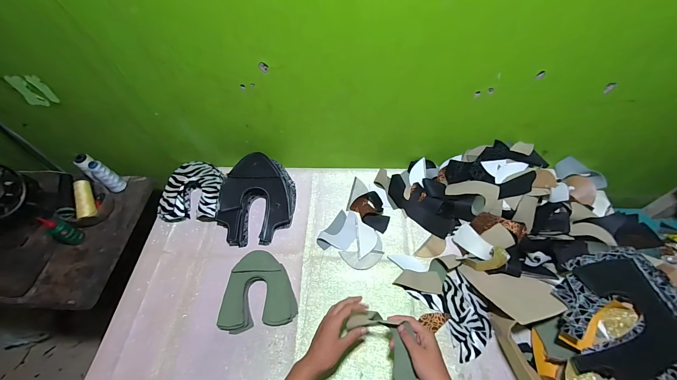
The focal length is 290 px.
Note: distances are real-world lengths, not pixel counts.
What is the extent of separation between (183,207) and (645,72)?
3.619 feet

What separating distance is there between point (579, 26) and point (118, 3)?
0.834 m

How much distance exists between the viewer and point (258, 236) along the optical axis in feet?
2.496

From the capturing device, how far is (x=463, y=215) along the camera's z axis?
709 mm

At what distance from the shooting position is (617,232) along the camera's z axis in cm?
60.6

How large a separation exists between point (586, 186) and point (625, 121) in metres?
0.172

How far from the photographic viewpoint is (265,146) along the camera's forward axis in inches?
32.47

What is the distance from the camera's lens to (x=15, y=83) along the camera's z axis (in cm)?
71.0

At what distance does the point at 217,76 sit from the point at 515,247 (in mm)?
768

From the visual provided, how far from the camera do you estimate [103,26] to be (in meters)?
0.576

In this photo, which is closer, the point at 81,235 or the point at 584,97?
the point at 584,97

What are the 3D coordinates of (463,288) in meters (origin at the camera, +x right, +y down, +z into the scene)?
(0.284, 0.225, 0.662)

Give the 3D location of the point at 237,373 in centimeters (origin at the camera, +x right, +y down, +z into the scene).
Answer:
(-20.8, 38.0, 60.0)

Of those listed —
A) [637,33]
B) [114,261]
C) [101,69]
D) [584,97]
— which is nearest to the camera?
[637,33]

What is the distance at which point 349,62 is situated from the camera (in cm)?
60.3

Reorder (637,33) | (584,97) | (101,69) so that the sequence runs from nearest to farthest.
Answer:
(637,33) < (584,97) < (101,69)

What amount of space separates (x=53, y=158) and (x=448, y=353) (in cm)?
127.8

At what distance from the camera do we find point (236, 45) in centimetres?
57.7

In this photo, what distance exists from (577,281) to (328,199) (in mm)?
567

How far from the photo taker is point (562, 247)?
2.042 feet

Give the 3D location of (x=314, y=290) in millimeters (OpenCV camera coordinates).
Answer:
(-58, 239, 688)

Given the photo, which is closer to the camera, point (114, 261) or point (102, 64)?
point (102, 64)

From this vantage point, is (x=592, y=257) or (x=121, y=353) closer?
(x=592, y=257)
